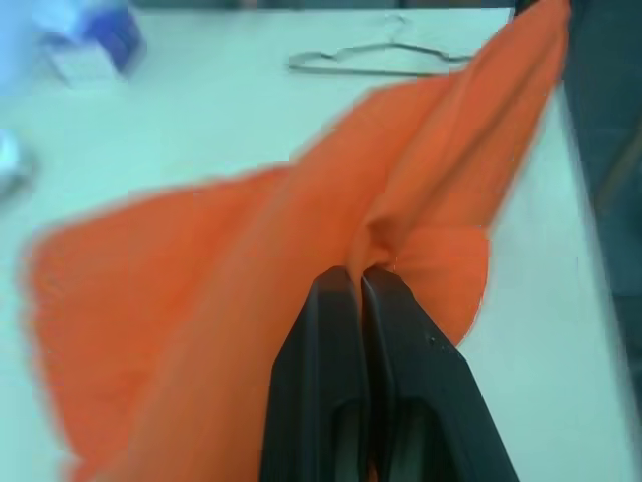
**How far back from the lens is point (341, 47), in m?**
around 0.543 metres

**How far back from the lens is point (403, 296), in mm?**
around 77 millimetres

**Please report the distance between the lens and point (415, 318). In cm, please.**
around 7.1 centimetres

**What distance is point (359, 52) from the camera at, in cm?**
around 53.1 centimetres

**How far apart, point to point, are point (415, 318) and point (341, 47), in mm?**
around 550 millimetres

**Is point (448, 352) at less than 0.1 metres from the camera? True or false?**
true

